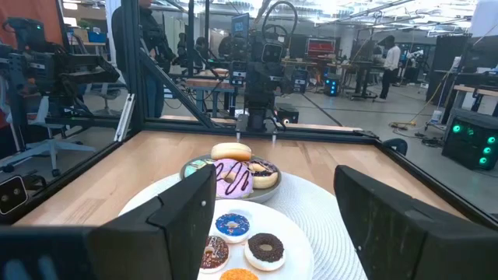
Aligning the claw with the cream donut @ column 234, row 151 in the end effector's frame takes 3.8 cm left and 14.4 cm down.
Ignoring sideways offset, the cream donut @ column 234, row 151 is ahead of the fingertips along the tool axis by 36.1 cm.
